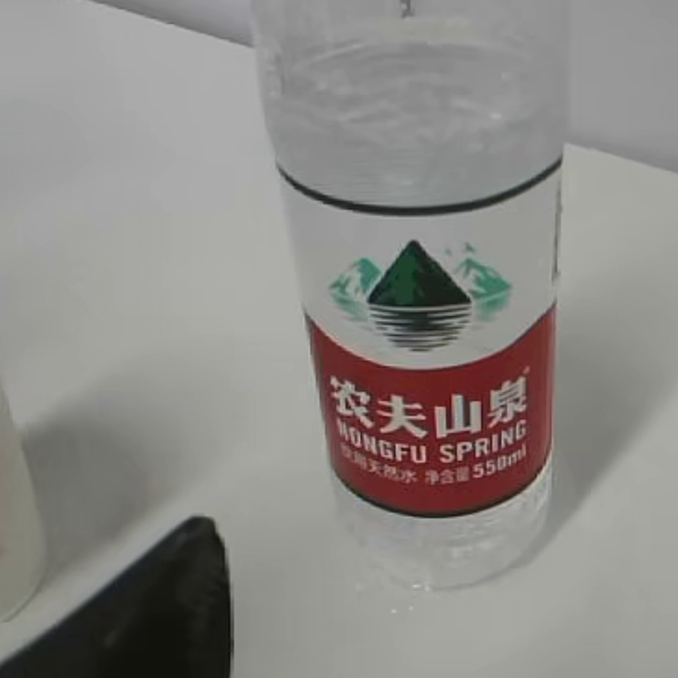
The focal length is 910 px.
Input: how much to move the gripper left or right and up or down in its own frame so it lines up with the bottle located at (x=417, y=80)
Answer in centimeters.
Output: Left: 0.8 centimeters, then up: 5.4 centimeters.
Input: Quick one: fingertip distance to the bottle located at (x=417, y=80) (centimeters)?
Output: 9.5 centimeters.
